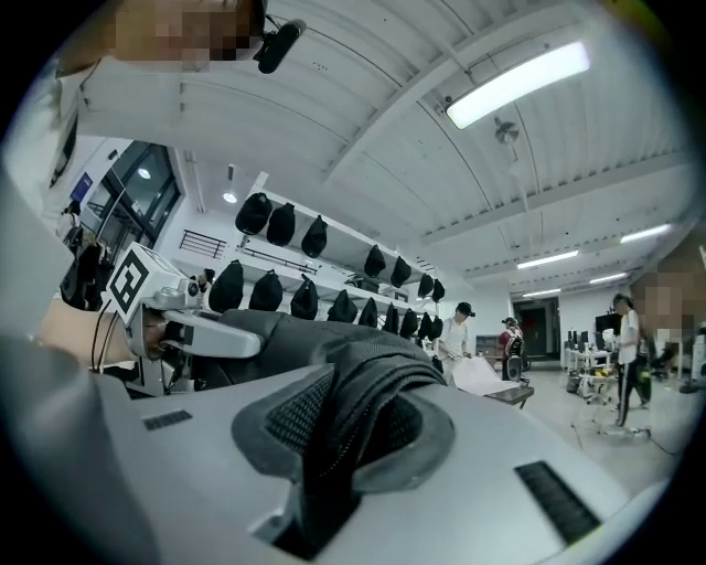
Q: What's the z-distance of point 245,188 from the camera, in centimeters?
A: It's 411.3cm away.
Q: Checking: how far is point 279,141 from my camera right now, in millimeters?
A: Estimated at 1380mm.
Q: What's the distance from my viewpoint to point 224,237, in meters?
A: Estimated at 5.239m.
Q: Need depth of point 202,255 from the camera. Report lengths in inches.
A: 188.2in from the camera.
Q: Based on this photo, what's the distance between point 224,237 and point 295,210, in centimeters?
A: About 626.1cm.
